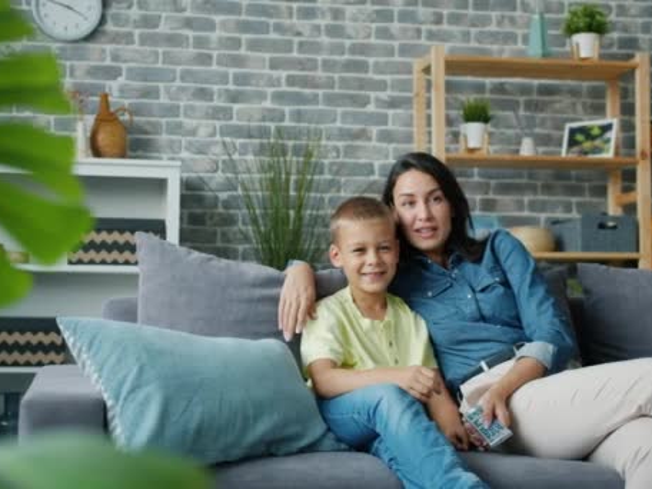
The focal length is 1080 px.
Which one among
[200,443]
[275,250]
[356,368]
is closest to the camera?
[200,443]

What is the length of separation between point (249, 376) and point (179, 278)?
41cm

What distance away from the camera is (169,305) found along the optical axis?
2.49 meters

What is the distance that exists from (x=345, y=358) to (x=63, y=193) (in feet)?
7.15

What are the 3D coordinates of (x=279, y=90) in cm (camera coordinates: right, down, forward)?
(-20, -66, 463)

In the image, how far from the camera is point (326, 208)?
4610 mm

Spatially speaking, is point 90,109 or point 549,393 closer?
point 549,393

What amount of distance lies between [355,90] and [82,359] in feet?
9.08

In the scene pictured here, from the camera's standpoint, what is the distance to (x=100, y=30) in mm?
4492

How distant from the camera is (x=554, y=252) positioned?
4560mm

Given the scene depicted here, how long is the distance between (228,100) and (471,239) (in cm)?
210

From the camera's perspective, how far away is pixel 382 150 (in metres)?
4.70

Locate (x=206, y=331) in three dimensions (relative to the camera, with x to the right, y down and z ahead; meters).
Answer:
(-0.28, 0.20, 2.49)

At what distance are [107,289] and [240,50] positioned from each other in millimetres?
1164

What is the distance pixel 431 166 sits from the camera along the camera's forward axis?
268 cm

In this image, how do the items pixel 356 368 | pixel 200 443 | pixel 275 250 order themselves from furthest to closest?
pixel 275 250 → pixel 356 368 → pixel 200 443

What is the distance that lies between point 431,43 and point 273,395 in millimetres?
2891

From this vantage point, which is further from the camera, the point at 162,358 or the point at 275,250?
the point at 275,250

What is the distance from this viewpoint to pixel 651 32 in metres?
4.97

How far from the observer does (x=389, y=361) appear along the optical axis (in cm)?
248

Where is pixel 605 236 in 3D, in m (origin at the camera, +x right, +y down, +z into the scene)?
(1.18, -0.03, 4.55)

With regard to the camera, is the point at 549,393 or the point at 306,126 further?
the point at 306,126

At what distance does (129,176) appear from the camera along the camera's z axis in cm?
426
